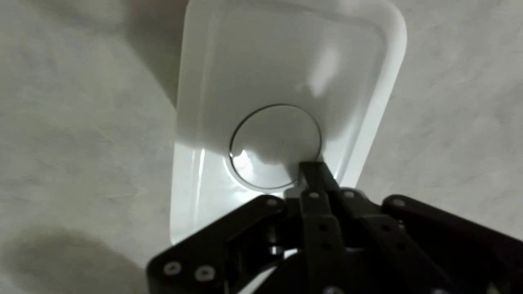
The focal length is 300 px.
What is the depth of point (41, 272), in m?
0.364
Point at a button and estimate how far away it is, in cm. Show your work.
Position in the image: (271, 136)
Endpoints: (241, 180), (305, 111)
Apparent span = √((305 - 241)² + (180 - 111)²) = 94 px
Actual span ≈ 5.2 cm
Depth = focal length · actual span / apparent span = 300 · 5.2 / 94 = 16.6 cm
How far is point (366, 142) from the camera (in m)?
0.173
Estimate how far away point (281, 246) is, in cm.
12.4
